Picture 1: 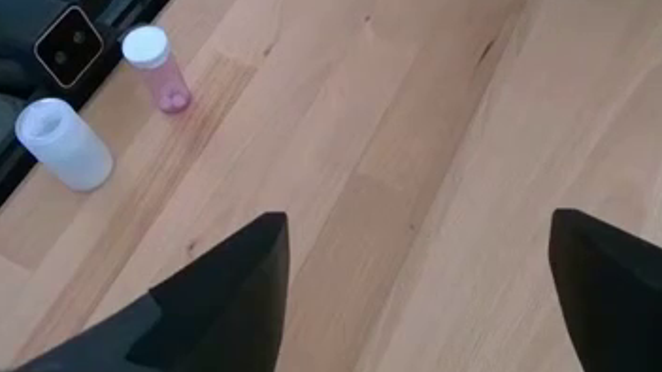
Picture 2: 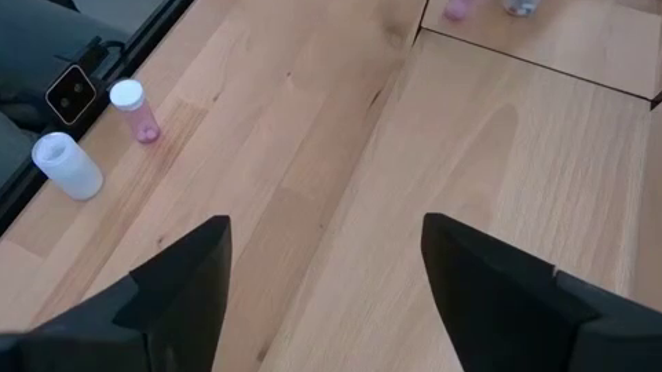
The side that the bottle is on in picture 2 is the left.
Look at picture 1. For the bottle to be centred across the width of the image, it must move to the right.
